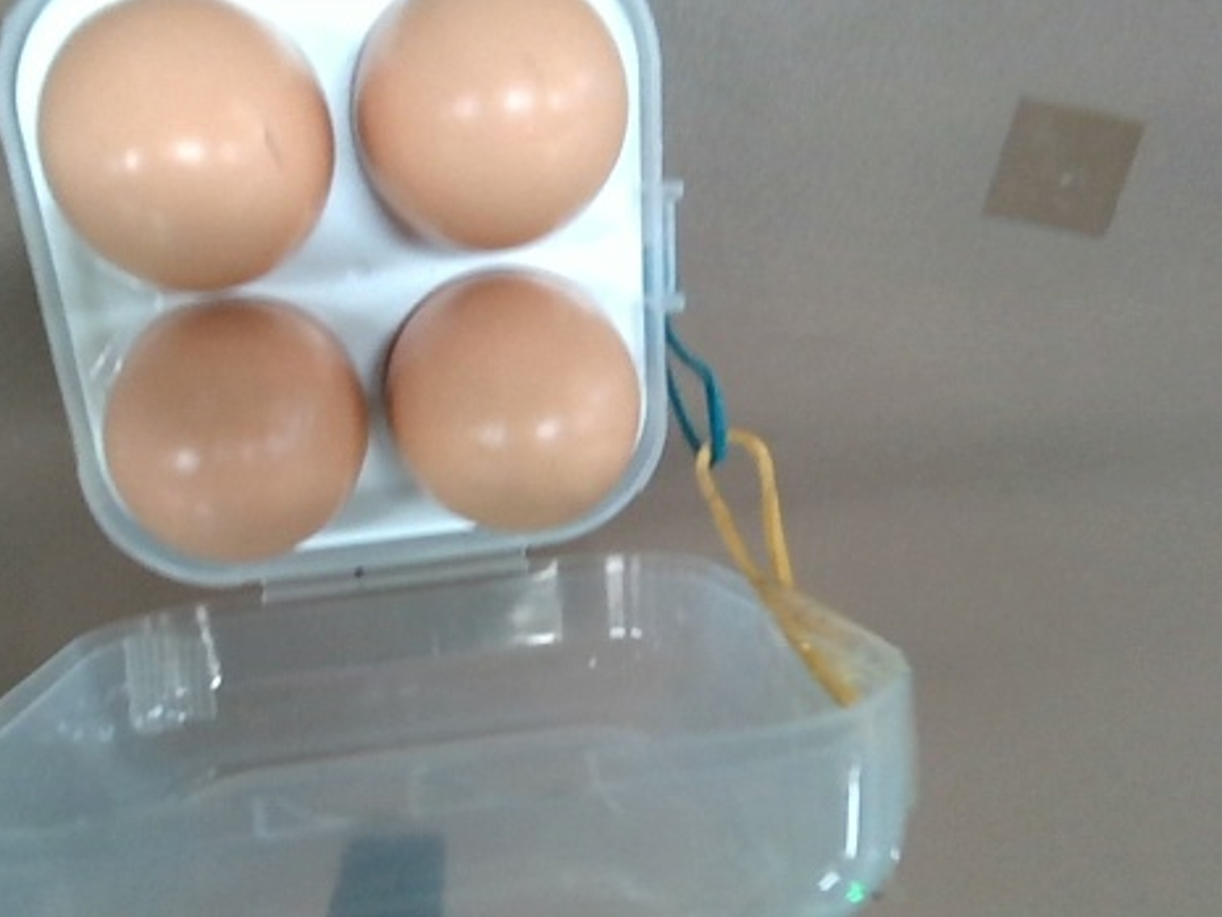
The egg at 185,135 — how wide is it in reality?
About 4.2 cm.
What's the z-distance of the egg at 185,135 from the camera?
Around 13.8 cm.
